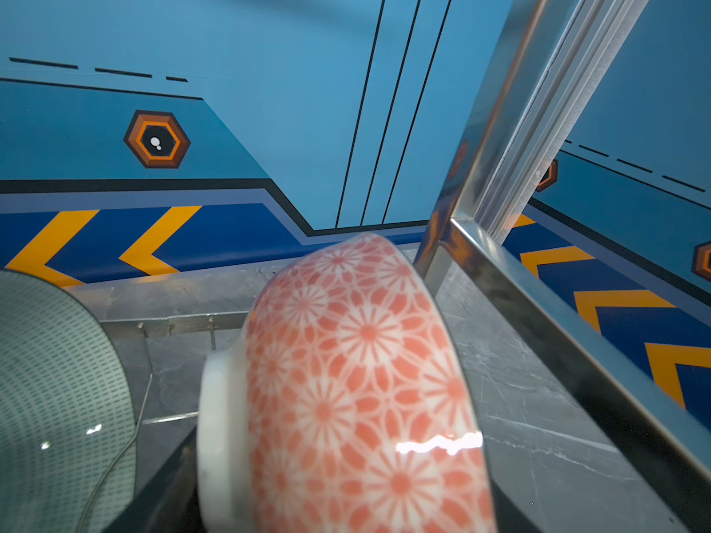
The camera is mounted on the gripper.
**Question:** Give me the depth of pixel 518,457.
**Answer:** Roughly 22.8 centimetres from the viewpoint.

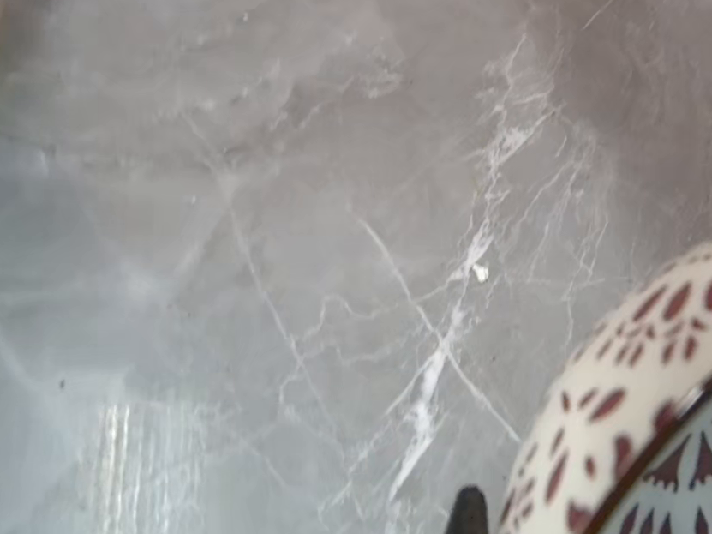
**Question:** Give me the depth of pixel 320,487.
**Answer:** Roughly 22.0 centimetres from the viewpoint.

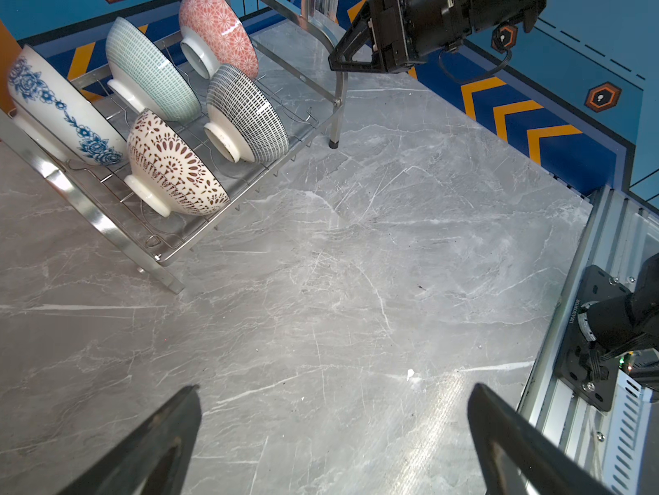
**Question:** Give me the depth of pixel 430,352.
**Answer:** Roughly 34.3 centimetres from the viewpoint.

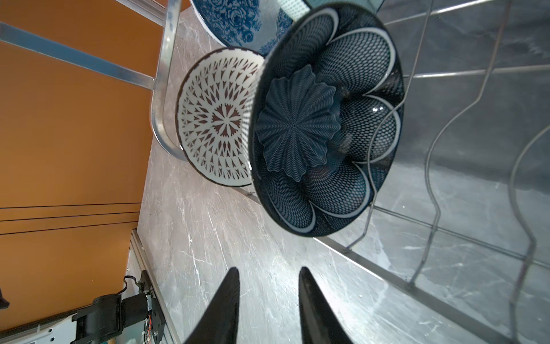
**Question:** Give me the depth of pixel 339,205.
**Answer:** Roughly 13.3 centimetres from the viewpoint.

